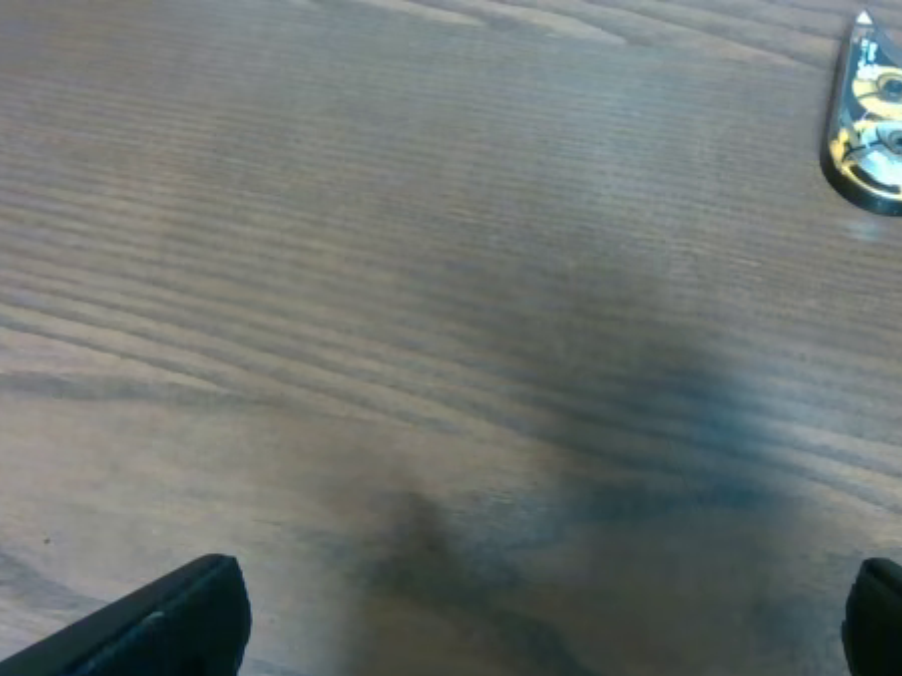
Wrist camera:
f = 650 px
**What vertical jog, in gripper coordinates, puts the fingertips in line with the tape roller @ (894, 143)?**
up by 0.042 metres

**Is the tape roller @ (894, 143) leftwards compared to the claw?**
no

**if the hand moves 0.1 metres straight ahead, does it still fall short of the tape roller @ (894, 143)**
yes

